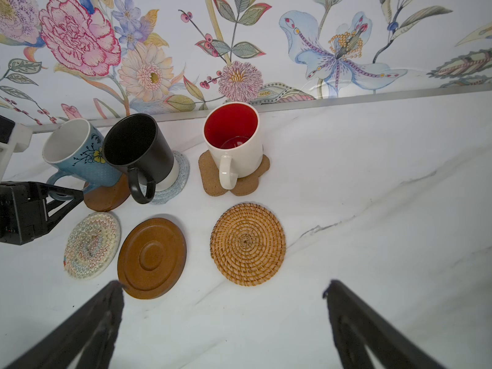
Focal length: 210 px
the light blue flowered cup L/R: Left.
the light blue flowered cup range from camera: 302 mm.
